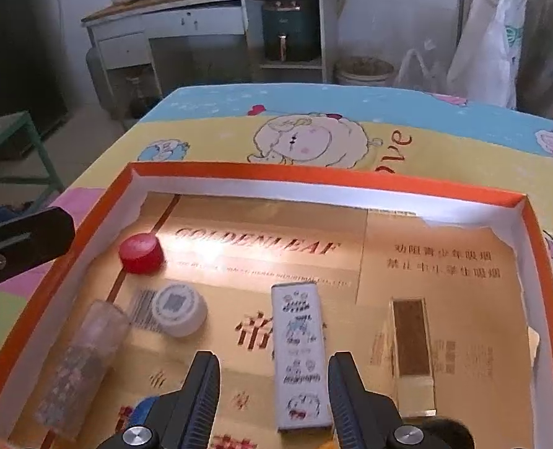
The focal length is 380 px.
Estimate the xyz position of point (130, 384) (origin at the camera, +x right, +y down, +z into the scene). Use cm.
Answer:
(-7.9, 8.5, 18.2)

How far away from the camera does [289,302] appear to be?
193mm

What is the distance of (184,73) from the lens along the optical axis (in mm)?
1903

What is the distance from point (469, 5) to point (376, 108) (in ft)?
5.451

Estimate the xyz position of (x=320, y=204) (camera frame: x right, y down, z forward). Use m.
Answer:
(0.031, -0.014, 0.271)

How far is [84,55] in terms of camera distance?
2.249 m

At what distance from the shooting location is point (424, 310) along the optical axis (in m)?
0.172

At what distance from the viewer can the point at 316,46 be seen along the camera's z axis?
1.533 metres

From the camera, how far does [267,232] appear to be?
10.06 inches

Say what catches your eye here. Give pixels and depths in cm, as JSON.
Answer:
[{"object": "gold-and-brown box", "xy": [412, 350], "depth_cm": 16.0}, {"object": "white patterned case", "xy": [298, 357], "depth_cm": 17.2}]

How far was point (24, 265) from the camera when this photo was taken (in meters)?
0.110

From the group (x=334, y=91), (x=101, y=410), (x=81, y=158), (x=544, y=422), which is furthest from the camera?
(x=81, y=158)

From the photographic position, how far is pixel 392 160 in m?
0.311

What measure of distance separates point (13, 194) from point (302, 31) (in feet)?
5.399

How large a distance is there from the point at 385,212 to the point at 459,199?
0.174 feet

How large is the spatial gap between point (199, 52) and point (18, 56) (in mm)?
1319

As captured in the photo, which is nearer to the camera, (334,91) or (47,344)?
(47,344)

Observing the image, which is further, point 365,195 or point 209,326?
point 365,195
